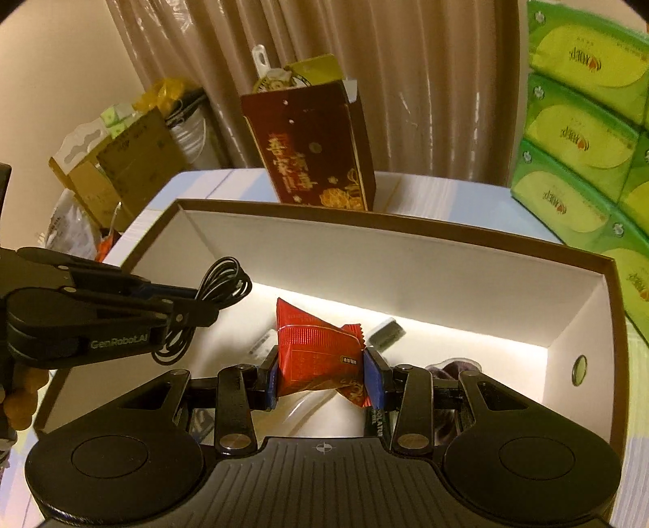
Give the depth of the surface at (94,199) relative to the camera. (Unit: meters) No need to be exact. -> 0.87 m
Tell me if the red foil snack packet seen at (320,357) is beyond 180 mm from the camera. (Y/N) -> N
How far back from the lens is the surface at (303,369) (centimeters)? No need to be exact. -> 11 cm
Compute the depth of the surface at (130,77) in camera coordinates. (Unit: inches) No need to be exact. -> 46 in
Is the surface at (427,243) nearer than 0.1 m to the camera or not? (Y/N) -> N
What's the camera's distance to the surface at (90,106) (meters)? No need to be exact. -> 1.03 m
